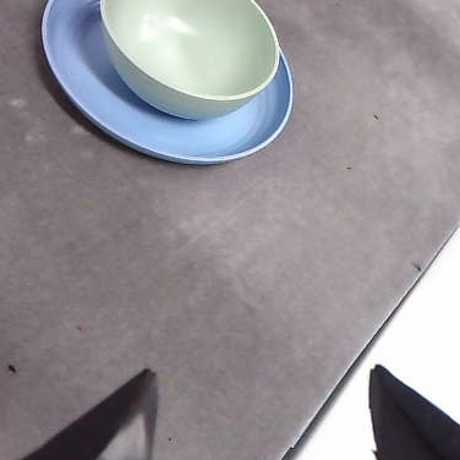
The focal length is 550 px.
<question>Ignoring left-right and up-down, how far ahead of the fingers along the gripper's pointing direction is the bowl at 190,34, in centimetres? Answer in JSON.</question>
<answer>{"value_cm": 41.1}</answer>
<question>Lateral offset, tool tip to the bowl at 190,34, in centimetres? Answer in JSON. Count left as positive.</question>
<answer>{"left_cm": 6.5}</answer>
